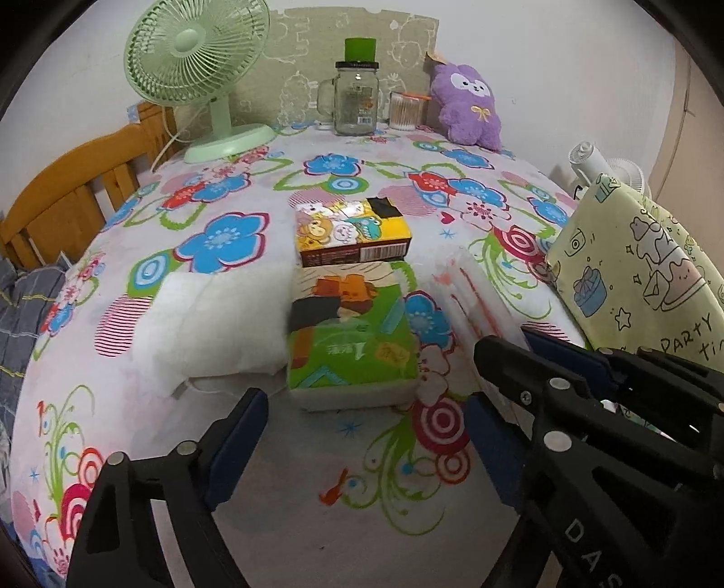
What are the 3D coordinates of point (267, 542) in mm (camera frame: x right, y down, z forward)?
(-39, 92, 80)

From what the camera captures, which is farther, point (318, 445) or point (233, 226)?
point (233, 226)

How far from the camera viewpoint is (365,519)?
0.091m

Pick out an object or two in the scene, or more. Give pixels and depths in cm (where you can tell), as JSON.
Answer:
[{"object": "green tissue pack", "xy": [353, 348], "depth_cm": 11.4}, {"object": "yellow cartoon-print pack", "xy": [353, 231], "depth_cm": 16.8}, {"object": "long clear plastic pack", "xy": [471, 294]}, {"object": "cotton-swab tub", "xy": [405, 111], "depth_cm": 42.4}, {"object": "floral tablecloth", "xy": [316, 498], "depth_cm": 9.5}, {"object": "green desk fan", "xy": [199, 68]}]

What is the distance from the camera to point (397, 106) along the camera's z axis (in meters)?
0.419

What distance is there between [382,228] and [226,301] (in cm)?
10.4

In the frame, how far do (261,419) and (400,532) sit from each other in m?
0.073

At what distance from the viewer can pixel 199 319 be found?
0.116m

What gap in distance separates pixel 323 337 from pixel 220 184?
27.2 cm

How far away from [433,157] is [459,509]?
0.404 m

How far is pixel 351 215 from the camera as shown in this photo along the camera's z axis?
0.179m

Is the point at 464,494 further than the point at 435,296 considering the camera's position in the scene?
No

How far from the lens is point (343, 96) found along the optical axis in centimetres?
34.4

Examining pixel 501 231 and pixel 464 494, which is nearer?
pixel 464 494

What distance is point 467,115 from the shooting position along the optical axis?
387mm

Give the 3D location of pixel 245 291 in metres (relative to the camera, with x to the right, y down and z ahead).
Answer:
(-0.060, -0.012, 0.131)

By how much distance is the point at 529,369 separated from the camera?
8.2 cm

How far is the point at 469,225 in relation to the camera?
0.747ft
